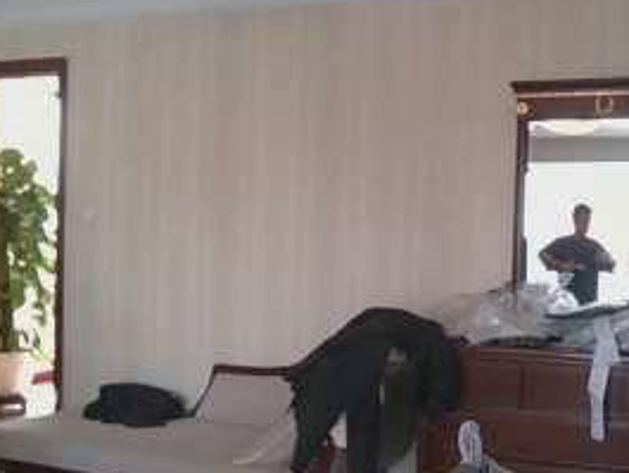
Quick one: depth of point (x=608, y=65)? Round it. Say it as you would aloud. Answer: Three hundred fifty-nine centimetres.
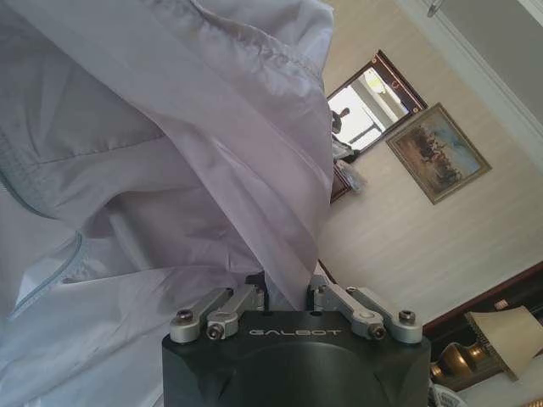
Quick one: depth of point (x=498, y=208)? Round it. Say it as you would aloud. Answer: Three hundred fifteen centimetres.
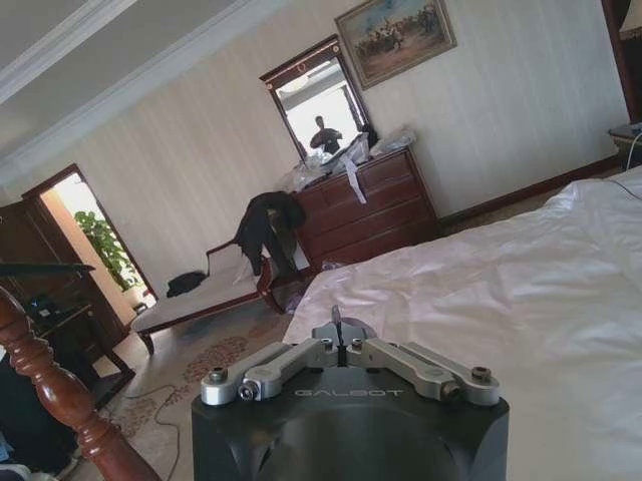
Quick one: depth of point (x=415, y=225)? Round it. Say it as you would aloud. Answer: Three hundred eighteen centimetres.
